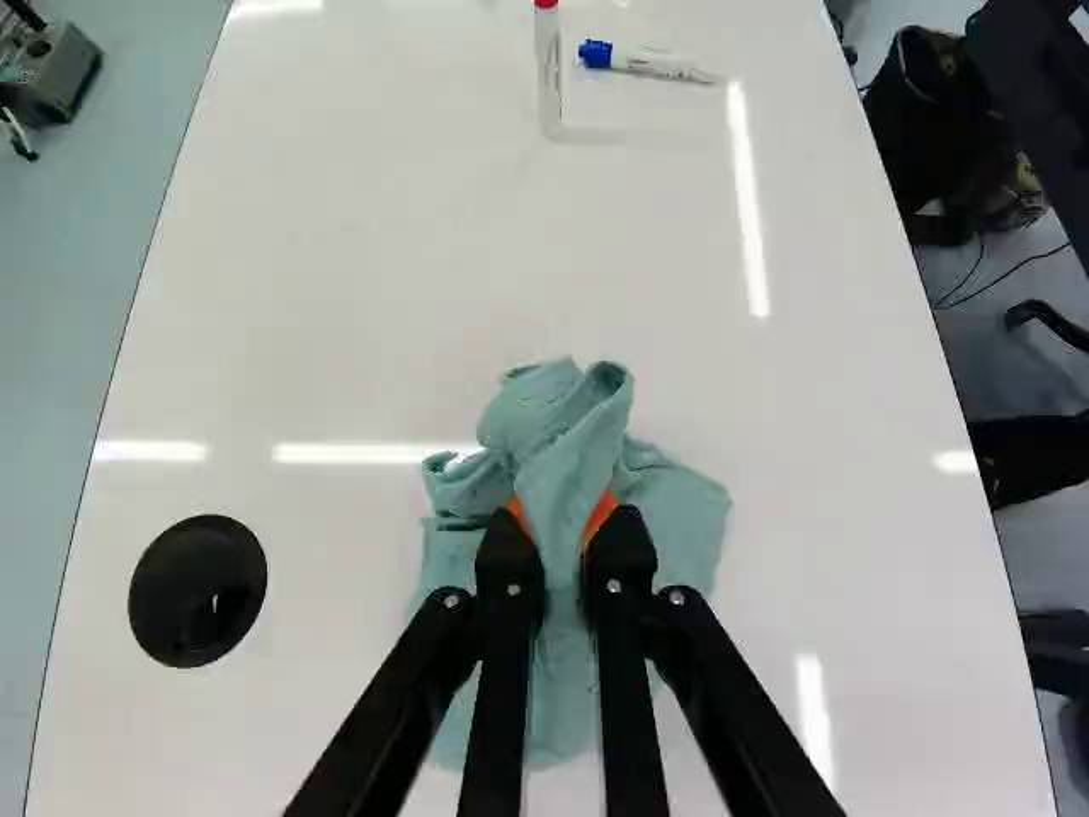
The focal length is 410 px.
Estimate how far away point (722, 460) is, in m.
0.267
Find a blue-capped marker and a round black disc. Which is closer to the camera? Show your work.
Blue-capped marker: at (644, 65), depth ≈ 35.0 cm
Round black disc: at (198, 593), depth ≈ 24.6 cm
Comparison: 24.6 < 35.0
Closer: round black disc
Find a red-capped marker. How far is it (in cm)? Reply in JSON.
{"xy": [548, 72], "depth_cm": 29.0}
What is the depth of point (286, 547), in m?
0.255
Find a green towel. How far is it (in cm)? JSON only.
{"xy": [562, 450], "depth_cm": 13.1}
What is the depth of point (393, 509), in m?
0.260
